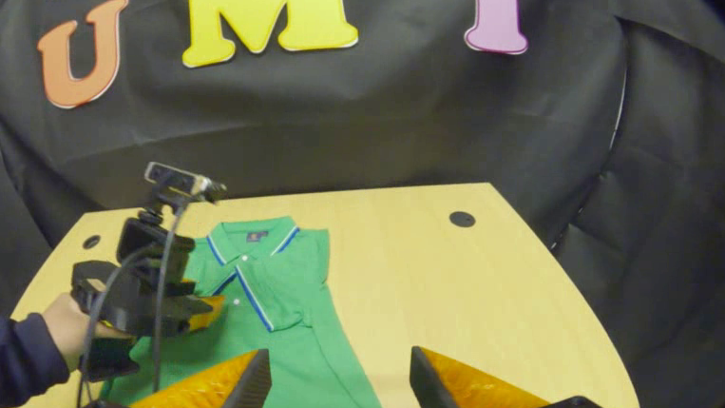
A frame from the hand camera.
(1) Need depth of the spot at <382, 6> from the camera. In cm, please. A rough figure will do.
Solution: 48 centimeters
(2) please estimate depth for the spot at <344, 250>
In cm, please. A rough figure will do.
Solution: 52 centimeters
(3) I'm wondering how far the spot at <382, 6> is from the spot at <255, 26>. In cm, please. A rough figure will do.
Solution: 25 centimeters
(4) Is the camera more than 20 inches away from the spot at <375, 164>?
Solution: Yes
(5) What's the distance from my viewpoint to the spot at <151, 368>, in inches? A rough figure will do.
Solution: 11 inches
